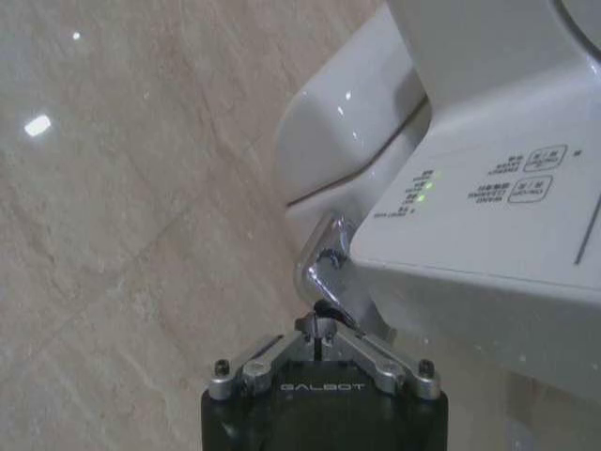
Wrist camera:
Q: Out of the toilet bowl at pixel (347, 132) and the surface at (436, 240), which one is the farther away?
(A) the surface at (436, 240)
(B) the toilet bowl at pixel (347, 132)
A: B
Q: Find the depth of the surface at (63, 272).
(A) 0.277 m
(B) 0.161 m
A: A
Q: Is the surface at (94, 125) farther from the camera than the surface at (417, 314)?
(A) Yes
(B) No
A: A
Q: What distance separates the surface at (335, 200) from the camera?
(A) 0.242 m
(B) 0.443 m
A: A
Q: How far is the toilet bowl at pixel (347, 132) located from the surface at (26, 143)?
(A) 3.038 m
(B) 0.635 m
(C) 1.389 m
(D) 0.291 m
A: D
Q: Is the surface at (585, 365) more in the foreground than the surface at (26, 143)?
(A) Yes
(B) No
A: A
